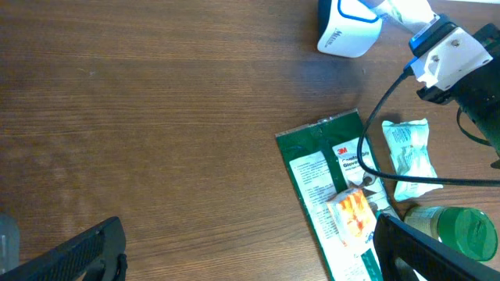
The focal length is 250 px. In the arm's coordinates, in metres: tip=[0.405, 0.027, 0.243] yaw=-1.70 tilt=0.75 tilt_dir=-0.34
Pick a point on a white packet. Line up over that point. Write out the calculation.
White packet: at (407, 133)
Where the gripper would land: (212, 216)
Error right in the picture ≈ 0.284 m
Error up in the picture ≈ 0.124 m
Picture right, in the arm's axes = (cos(yaw), sin(yaw)) = (cos(-1.70), sin(-1.70)) = (-0.129, -0.992)
Picture up, in the arm's axes = (-sin(yaw), cos(yaw)) = (0.992, -0.129)
Move = error right * picture right + error up * picture up = 0.284 * (-0.129, -0.992) + 0.124 * (0.992, -0.129) = (0.086, -0.298) m
New position = tip + move = (0.405, 0.027) + (0.086, -0.298) = (0.491, -0.271) m
Length of the move = sqrt(0.086^2 + (-0.298)^2) = 0.310 m
Lined up before the move (within 0.02 m)? 0.310 >= 0.02, so no
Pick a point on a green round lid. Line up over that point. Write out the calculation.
Green round lid: at (466, 227)
Where the gripper would land: (212, 216)
Error right in the picture ≈ 0.314 m
Error up in the picture ≈ -0.010 m
Picture right, in the arm's axes = (cos(yaw), sin(yaw)) = (cos(-1.70), sin(-1.70)) = (-0.129, -0.992)
Picture up, in the arm's axes = (-sin(yaw), cos(yaw)) = (0.992, -0.129)
Move = error right * picture right + error up * picture up = 0.314 * (-0.129, -0.992) + (-0.010) * (0.992, -0.129) = (-0.050, -0.310) m
New position = tip + move = (0.405, 0.027) + (-0.050, -0.310) = (0.355, -0.283) m
Length of the move = sqrt((-0.050)^2 + (-0.310)^2) = 0.314 m
Lined up before the move (within 0.02 m)? 0.314 >= 0.02, so no
